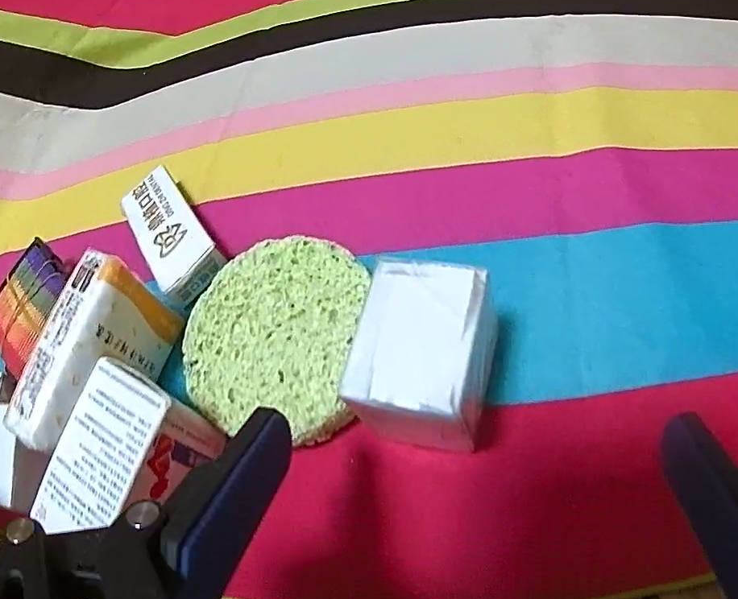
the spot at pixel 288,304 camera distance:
17.4 cm
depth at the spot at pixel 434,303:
13.1 cm
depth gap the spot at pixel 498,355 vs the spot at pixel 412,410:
4.2 cm
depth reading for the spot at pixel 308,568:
14.5 cm
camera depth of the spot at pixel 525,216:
18.6 cm
